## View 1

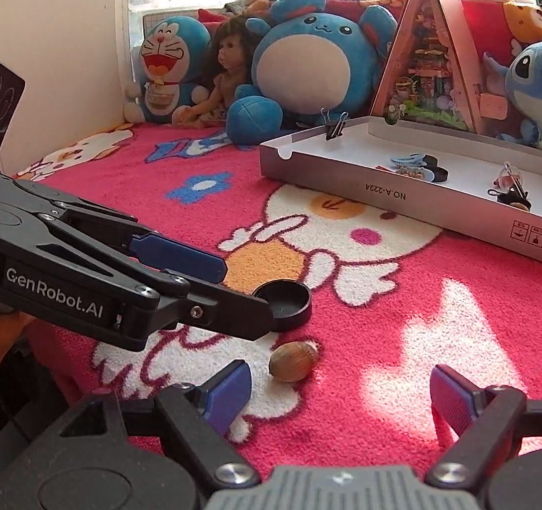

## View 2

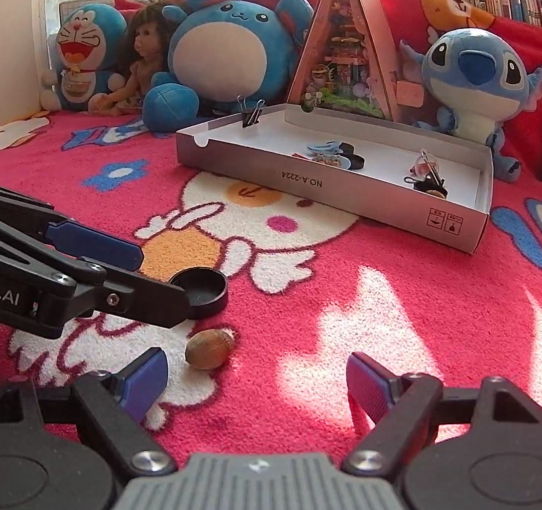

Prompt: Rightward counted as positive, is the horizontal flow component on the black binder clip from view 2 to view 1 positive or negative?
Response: positive

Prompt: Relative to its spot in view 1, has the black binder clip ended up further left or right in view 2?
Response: left

